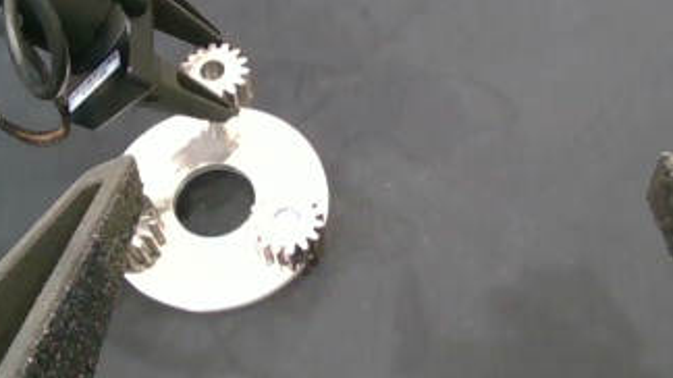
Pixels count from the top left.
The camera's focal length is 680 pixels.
Quick check: how far is point 460,165 from point 387,90?
a) 13 cm
b) 23 cm
c) 42 cm
d) 7 cm
d)
Quick check: how far is point 152,138 from point 655,119?
a) 33 cm
b) 63 cm
a)
Quick check: how far is point 634,329 from point 431,163?
a) 27 cm
b) 9 cm
c) 15 cm
c)
Tell me the distance from the camera to point 152,138.
a) 43 cm
b) 15 cm
c) 25 cm
a)
In this picture, how far from the camera is point 480,173?
a) 80 cm
b) 43 cm
b)
